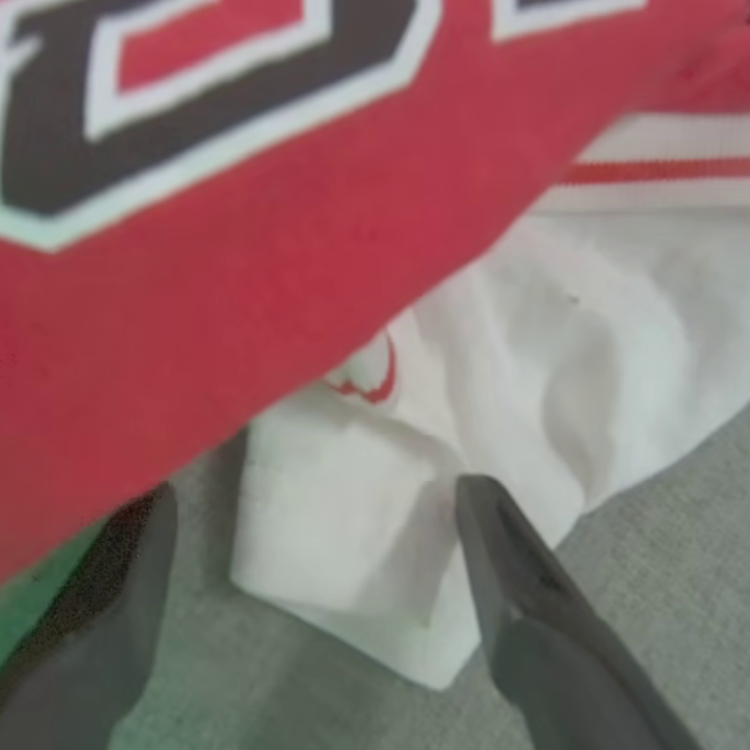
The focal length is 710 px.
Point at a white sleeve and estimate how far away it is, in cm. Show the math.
Location: (601, 340)
Endpoints: (289, 611), (715, 209)
Size in the image = √((715 − 289)² + (611 − 209)²) = 586 px
Actual size ≈ 8.3 cm
Distance from the camera = focal length × actual size / size in the image = 710 × 8.3 / 586 = 10.1 cm
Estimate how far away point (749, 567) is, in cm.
13.0
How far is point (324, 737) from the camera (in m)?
0.10
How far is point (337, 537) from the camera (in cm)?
9.9
